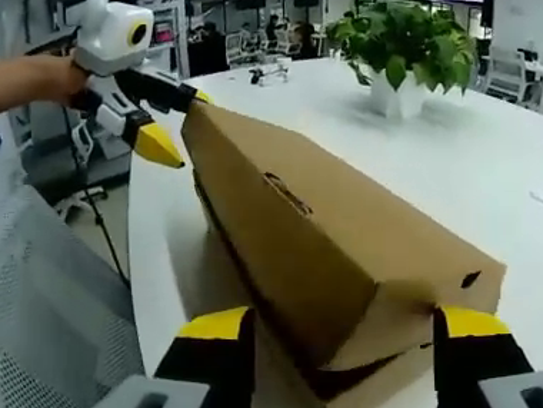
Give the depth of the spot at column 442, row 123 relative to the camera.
It's 63.6 cm away.

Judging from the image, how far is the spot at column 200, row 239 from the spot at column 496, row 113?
My estimate is 87.6 cm.

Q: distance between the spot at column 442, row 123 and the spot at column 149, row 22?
My estimate is 67.3 cm.

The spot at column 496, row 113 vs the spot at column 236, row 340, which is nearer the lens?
It's the spot at column 236, row 340.

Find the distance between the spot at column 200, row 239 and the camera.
Estimated at 38.2 cm.

